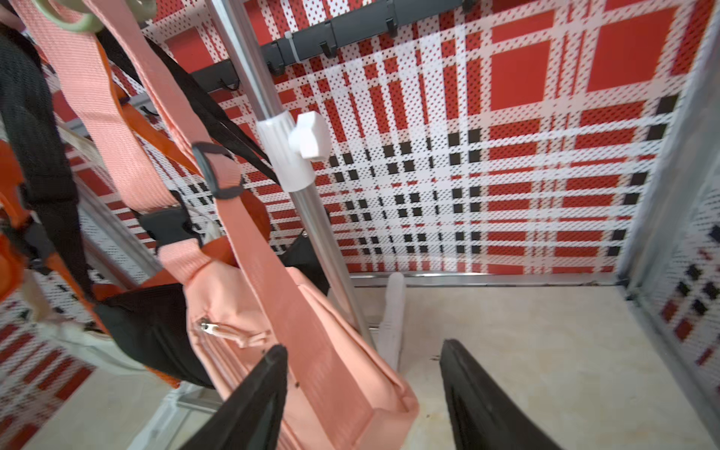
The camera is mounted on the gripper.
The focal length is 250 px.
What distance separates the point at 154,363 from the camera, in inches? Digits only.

10.3

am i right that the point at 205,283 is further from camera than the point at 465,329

No.

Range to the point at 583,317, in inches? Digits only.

16.1

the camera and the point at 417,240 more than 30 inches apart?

No.

